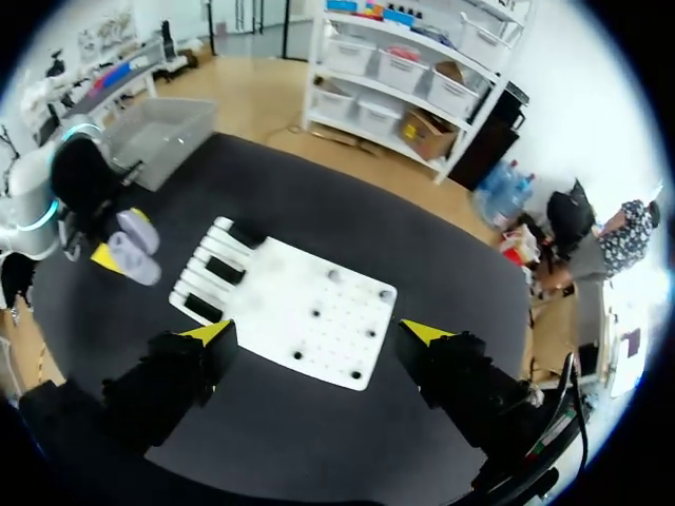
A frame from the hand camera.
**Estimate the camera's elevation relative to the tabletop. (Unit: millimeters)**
About 300 millimetres.

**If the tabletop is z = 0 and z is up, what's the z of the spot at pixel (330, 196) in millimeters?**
About 0 millimetres.

